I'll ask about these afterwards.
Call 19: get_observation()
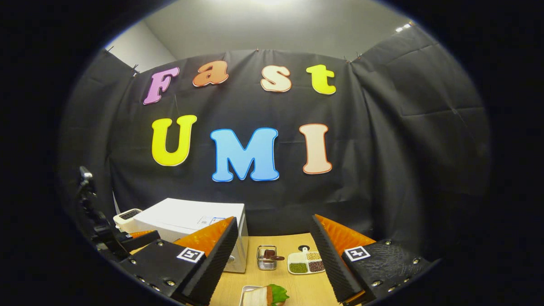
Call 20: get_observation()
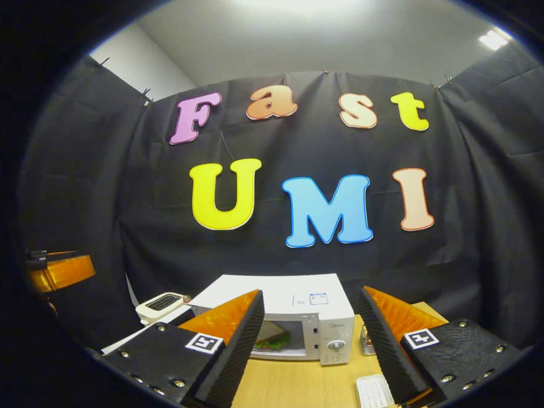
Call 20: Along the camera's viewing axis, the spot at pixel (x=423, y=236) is 63.2 cm out.
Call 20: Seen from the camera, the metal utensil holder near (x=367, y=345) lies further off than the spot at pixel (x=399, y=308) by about 27.8 cm.
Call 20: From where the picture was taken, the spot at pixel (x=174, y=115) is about 82.4 cm away.
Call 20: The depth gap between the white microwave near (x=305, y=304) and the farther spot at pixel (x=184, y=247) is 36.2 cm.
